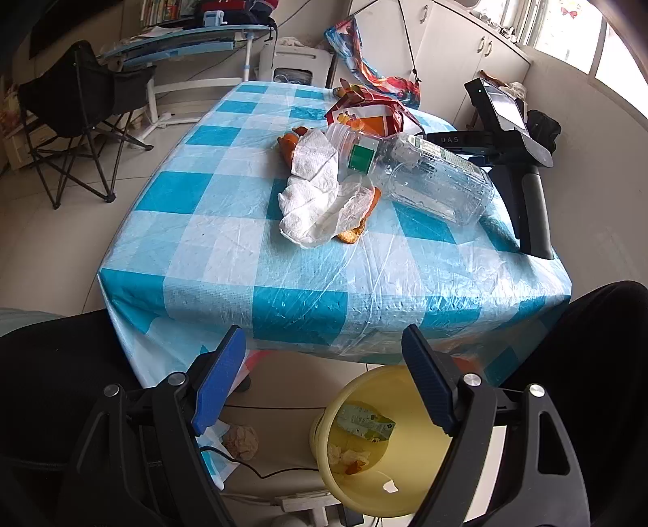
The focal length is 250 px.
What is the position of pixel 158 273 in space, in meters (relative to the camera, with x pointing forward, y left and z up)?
(0.125, 0.097, -0.006)

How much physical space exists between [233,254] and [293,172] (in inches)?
3.31

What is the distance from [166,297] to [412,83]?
1395mm

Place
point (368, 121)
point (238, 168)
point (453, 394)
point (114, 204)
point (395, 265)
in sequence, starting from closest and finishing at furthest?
point (453, 394), point (395, 265), point (238, 168), point (368, 121), point (114, 204)

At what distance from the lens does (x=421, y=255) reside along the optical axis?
17.7cm

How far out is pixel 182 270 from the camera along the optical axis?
0.131 meters

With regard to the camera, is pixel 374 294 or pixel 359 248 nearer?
pixel 374 294

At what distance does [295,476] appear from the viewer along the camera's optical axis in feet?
1.170

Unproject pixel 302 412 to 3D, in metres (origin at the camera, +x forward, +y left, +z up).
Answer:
(0.447, 0.041, -0.307)

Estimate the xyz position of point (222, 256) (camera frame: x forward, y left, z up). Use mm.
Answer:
(143, 61, 4)

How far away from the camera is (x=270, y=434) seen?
40.5 cm

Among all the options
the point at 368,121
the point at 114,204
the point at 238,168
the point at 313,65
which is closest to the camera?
the point at 238,168

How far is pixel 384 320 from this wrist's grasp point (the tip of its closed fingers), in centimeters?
4.2

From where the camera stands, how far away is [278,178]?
0.204 metres

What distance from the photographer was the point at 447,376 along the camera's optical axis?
73mm

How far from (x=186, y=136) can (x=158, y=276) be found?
0.199 metres

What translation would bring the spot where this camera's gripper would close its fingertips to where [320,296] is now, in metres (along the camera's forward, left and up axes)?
(0.010, 0.001, 0.016)

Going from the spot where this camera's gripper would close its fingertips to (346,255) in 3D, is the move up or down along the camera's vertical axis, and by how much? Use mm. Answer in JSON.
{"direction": "up", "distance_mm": 40}

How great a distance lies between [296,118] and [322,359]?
47.2 cm

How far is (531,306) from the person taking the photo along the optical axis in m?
0.172

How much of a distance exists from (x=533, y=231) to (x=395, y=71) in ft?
4.061

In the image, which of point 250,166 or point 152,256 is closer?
point 152,256

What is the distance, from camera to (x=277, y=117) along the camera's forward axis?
295 millimetres

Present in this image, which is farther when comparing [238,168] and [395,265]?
[238,168]

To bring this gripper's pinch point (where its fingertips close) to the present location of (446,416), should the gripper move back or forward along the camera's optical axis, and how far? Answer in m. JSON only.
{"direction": "back", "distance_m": 0.069}

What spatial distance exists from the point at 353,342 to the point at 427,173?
0.477 ft

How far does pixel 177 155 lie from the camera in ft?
0.664
